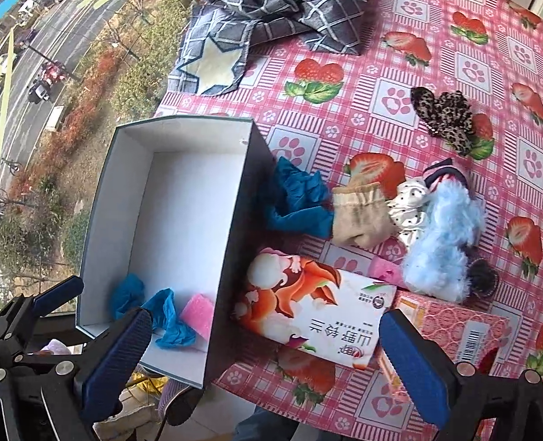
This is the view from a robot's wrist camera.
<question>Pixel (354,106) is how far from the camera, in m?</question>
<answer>0.346 meters.</answer>
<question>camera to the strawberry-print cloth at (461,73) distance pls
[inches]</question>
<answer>12.4 inches.</answer>
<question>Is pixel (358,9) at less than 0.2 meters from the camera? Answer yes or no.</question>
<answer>No.</answer>
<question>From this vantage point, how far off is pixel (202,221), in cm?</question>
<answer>36.5 centimeters.</answer>
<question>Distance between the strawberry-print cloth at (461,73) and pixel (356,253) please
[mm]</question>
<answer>344 millimeters.</answer>
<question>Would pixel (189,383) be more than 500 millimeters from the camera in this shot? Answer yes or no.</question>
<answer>No.</answer>
